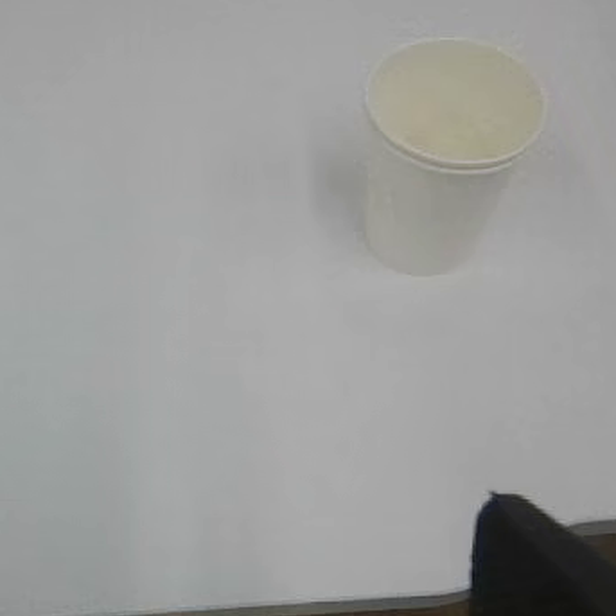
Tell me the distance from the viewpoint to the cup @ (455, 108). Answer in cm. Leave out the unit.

40.8

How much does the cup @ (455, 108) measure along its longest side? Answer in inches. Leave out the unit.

4.0

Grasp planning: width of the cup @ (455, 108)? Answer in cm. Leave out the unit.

6.1

